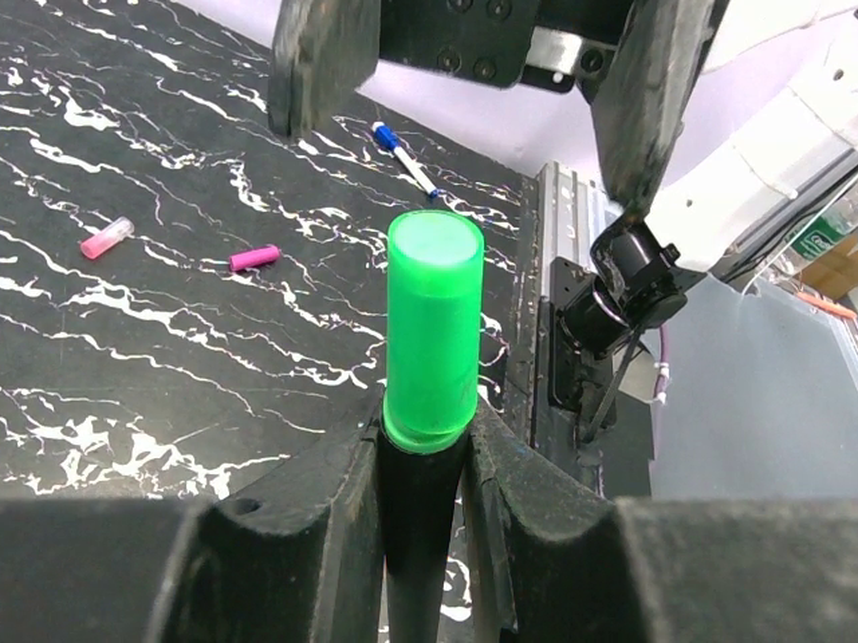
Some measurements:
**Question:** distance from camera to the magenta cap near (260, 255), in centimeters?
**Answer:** 46.4cm

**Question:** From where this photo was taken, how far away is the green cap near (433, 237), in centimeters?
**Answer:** 8.7cm

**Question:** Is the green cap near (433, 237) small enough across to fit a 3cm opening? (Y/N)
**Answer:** Y

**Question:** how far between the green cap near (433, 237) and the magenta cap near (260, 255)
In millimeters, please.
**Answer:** 404mm

